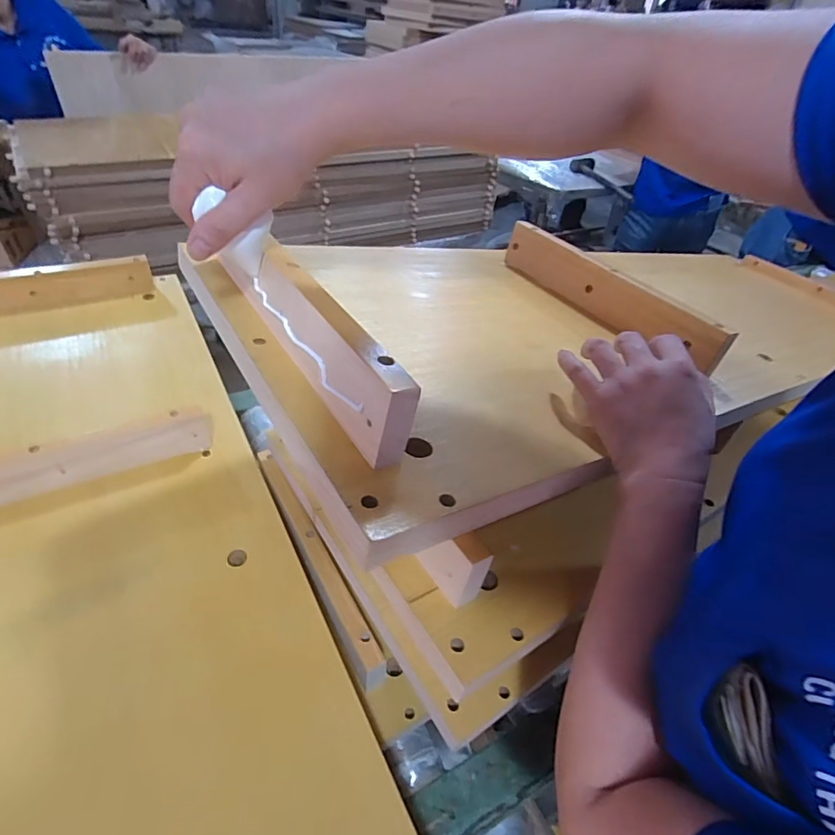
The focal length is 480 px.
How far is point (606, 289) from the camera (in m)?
0.56
